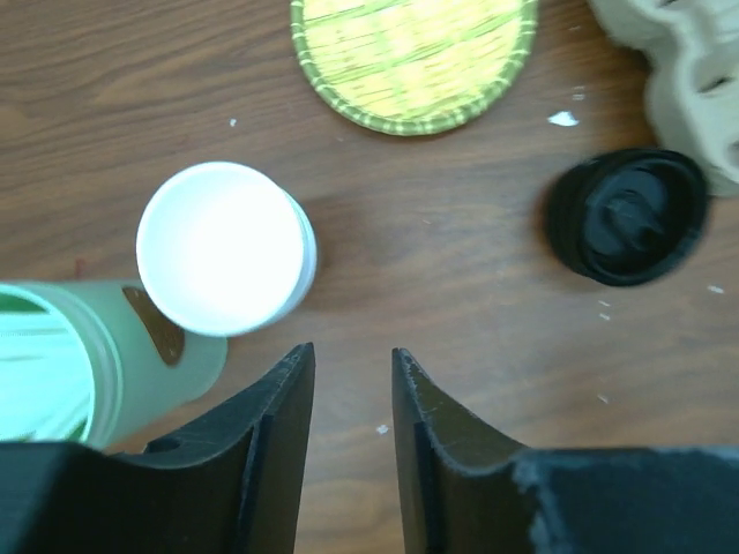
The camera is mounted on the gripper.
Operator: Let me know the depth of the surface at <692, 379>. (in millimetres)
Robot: Approx. 340 millimetres.
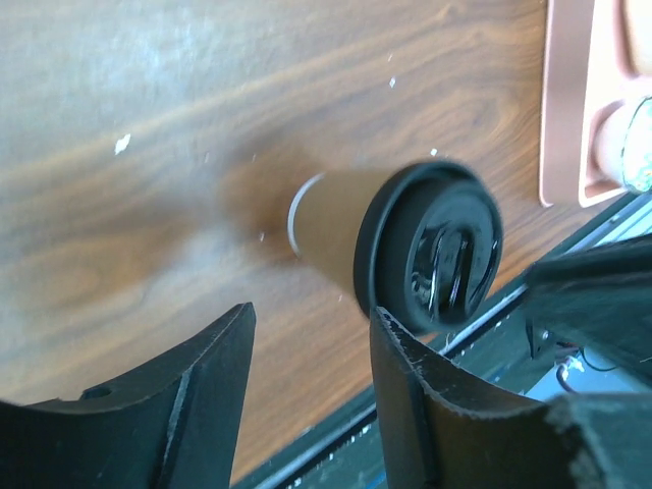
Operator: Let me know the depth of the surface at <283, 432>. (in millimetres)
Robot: Approx. 284 millimetres.
